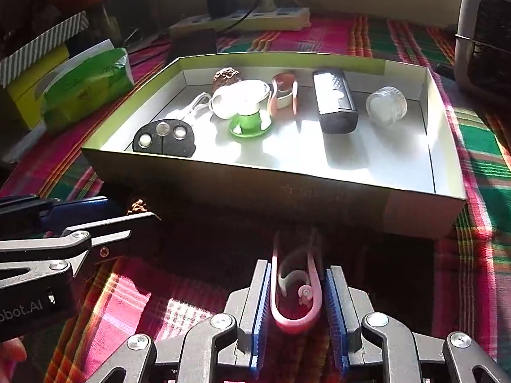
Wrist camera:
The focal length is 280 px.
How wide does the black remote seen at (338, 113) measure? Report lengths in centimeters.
~2.5 cm.
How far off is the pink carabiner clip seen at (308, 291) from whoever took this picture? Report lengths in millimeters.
~107 mm.
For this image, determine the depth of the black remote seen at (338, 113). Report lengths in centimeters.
~17.8 cm.
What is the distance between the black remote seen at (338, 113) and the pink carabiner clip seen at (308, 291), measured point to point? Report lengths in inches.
~4.7 in.
